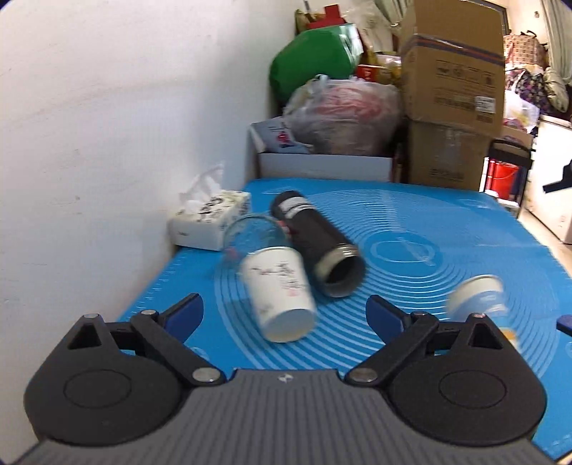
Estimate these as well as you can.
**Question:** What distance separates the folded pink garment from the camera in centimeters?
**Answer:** Folded pink garment not visible.

**Question:** In this image, is the spot at x=352, y=300 over 10cm away from the camera?
**Answer:** Yes.

**Question:** Camera distance of the white paper cup seen at x=279, y=290 in centimeters?
**Answer:** Roughly 23.3cm.

**Question:** what depth is the tissue pack at
(in centimeters)
**Answer:** Roughly 37.7cm.

**Question:** what is distance of the spot at x=183, y=328 to the camera
(in centimeters)
**Answer:** Roughly 11.4cm.

